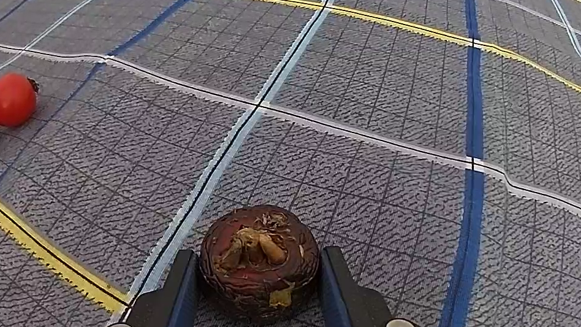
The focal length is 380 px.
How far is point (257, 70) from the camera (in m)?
0.20
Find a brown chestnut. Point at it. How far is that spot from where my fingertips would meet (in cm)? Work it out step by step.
Where the fingertips would meet: pixel (261, 267), depth ≈ 12.9 cm
Brown chestnut: pixel (259, 269), depth ≈ 10.8 cm
Forward = object depth − fingertip depth = 10.8 − 12.9 = -2.1 cm
Right of the fingertips ≈ -0.1 cm
Down from the fingertips ≈ -0.5 cm
Total distance = √(forward² + right² + down²) = √((-2.1)² + (-0.1)² + (-0.5)²) = 2.2 cm
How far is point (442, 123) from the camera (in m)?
0.17
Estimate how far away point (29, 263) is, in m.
0.13
